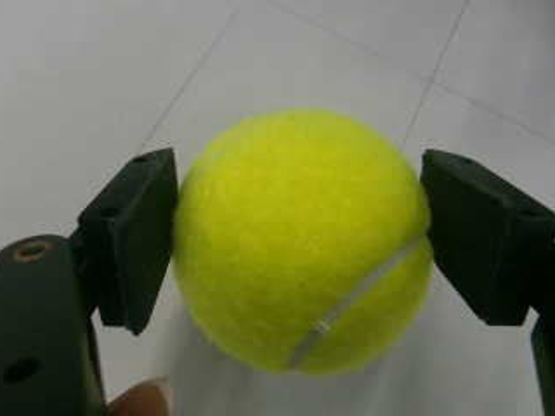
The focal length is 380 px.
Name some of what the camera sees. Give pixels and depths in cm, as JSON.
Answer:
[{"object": "tennis ball", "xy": [302, 241], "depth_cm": 6.4}]

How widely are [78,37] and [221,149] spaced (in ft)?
0.40

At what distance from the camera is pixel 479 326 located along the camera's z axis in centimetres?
14.0

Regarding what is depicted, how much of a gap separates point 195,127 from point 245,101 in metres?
0.02

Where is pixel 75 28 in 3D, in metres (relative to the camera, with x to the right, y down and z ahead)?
(-0.087, -0.077, 0.159)

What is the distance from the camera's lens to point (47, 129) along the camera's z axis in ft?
0.47

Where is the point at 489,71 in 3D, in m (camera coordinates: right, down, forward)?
(0.100, -0.064, 0.177)

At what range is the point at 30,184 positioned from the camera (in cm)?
13.7

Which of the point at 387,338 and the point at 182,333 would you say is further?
the point at 182,333

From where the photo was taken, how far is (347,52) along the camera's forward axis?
0.562 feet

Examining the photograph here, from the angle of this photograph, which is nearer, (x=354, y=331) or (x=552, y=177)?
(x=354, y=331)

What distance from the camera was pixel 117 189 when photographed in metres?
0.08

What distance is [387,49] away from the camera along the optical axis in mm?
174

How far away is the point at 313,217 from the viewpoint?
6.5cm

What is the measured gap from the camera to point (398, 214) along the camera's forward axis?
0.07 meters

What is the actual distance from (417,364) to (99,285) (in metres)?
0.11

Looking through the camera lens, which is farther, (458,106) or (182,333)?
(458,106)

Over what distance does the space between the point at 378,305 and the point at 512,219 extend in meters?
0.03
